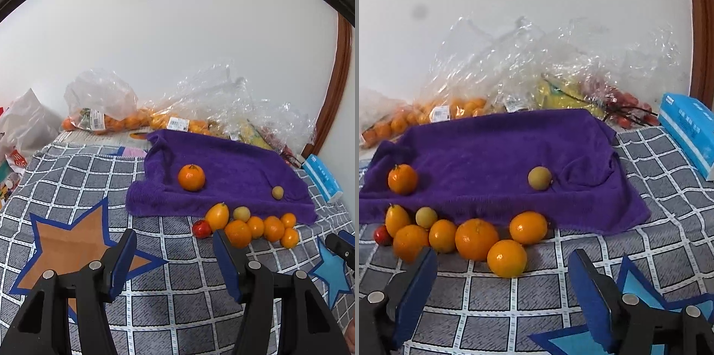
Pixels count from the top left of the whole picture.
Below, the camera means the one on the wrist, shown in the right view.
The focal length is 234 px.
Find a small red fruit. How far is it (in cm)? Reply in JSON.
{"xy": [381, 235], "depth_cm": 24.5}
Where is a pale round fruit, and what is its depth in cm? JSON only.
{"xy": [426, 217], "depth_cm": 23.9}
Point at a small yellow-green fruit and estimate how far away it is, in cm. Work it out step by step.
Pixel: (540, 178)
Endpoints: (528, 178), (552, 178)
Size in the image = 552 - 528 = 24 px
True size ≈ 2.7 cm
Depth = focal length × true size / size in the image = 234 × 2.7 / 24 = 26.3 cm
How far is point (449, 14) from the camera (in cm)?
39.4
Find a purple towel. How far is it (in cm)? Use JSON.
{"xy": [498, 161], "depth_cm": 33.4}
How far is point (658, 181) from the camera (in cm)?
25.4
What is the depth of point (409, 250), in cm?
21.6
